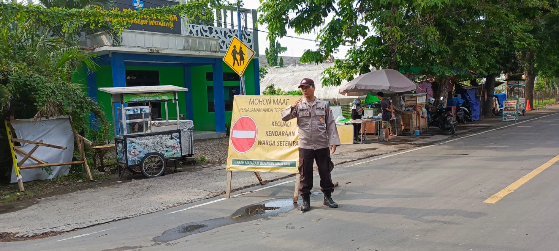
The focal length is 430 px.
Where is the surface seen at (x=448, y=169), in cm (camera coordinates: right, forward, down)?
(347, 879, 91)

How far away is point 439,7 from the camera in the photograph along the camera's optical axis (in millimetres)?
13875

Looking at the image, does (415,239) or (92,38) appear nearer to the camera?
(415,239)

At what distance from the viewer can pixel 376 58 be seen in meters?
16.8

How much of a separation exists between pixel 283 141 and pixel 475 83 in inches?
901

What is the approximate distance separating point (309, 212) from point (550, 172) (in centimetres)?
489

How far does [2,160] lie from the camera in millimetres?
9893

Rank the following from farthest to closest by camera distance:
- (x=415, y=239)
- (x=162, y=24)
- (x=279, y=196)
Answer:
(x=162, y=24) > (x=279, y=196) > (x=415, y=239)

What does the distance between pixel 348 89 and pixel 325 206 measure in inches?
395

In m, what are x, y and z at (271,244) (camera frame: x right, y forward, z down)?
(-0.09, 4.78, 1.32)

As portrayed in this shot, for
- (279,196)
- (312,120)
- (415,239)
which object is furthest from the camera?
(279,196)

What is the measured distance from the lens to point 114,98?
10650mm

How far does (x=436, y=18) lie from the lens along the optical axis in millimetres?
16133

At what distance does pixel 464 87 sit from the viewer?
24.3 m

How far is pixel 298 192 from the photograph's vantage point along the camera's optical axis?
7.05 metres

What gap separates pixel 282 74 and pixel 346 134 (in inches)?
1029

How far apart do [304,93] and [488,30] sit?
1544 centimetres

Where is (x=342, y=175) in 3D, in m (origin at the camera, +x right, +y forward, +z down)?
(1.33, 9.02, 1.04)

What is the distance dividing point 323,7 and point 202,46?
543cm

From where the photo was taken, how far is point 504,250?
4179 mm

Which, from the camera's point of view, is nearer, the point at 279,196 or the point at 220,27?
the point at 279,196

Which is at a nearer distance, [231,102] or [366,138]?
[366,138]

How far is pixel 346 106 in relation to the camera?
29742mm
